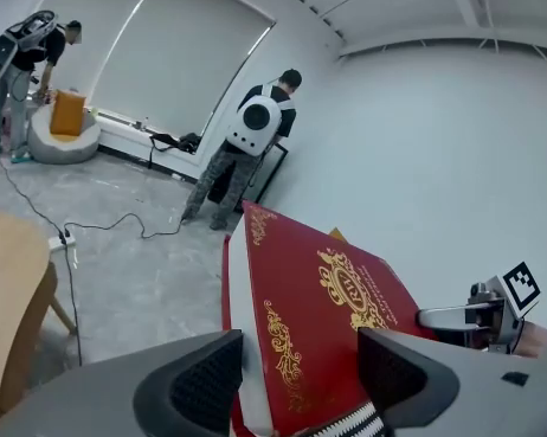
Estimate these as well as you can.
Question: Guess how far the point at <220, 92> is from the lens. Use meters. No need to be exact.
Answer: Depth: 2.0 m.

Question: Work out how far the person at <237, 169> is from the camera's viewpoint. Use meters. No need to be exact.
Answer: That's 1.5 m.

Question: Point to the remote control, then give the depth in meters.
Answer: The camera can't see the remote control from here.

